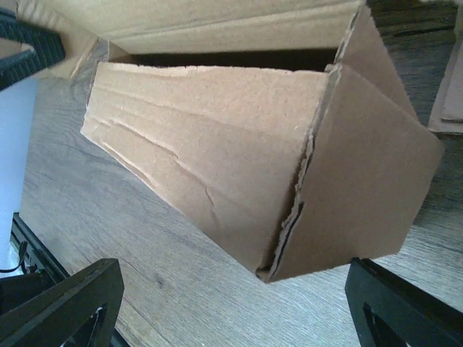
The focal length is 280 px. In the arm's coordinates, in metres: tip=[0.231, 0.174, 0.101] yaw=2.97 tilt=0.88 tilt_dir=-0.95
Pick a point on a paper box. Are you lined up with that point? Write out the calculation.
Paper box: at (302, 169)
Spot straight below the gripper: (337, 249)
Error right in the image ≈ 0.034 m (measured in the arm's xy plane; from this camera angle, the point appears left of the landing spot)
Error up in the image ≈ 0.030 m
Image right, in the arm's axes = (cos(yaw), sin(yaw)) = (cos(2.97), sin(2.97)) = (-0.985, 0.171)
Image up, in the arm's axes = (-sin(yaw), cos(yaw)) = (-0.171, -0.985)
Move = error right · image right + error up · image up = 0.034 · (-0.985, 0.171) + 0.030 · (-0.171, -0.985) = (-0.039, -0.024) m
Goal = tip + move = (0.231, 0.174) + (-0.039, -0.024) = (0.192, 0.150) m
Distance to move = √((-0.039)² + (-0.024)²) = 0.046 m
Lined up (within 0.02 m)? 0.046 ≥ 0.02, so no
